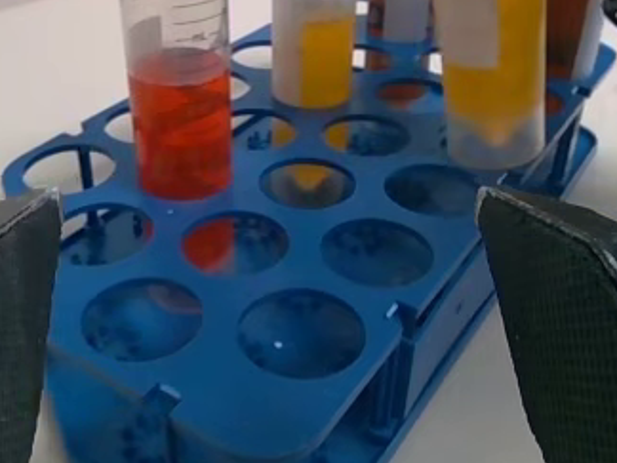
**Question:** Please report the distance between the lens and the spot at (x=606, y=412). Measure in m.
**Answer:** 0.079m.

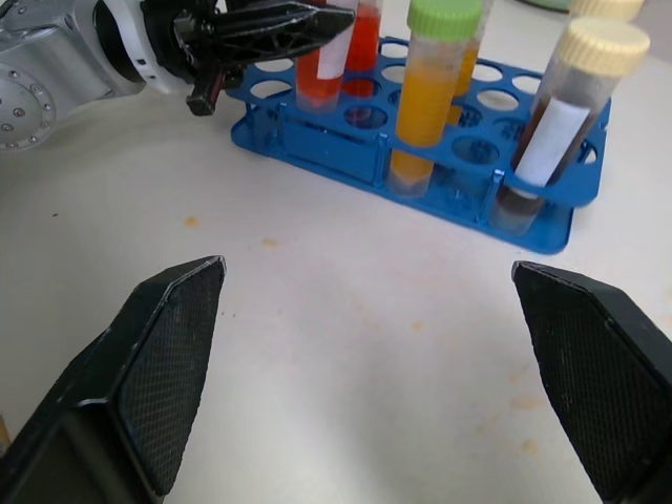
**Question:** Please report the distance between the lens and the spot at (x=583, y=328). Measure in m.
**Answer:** 0.075m.

